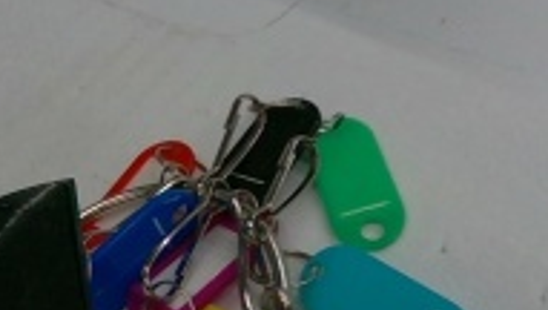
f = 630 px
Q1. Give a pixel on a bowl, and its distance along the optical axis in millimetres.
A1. not in view

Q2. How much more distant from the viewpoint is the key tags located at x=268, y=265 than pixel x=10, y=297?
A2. 84 mm

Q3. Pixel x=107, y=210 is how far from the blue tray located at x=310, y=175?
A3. blue tray not visible

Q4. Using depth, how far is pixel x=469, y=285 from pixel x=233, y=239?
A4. 65 mm

